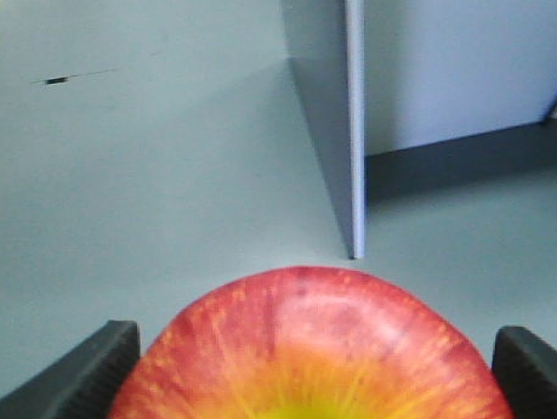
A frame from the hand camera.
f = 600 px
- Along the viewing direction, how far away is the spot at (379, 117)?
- About 5.0ft.
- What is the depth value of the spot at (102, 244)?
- About 5.0ft.
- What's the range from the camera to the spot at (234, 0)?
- About 6.9ft.
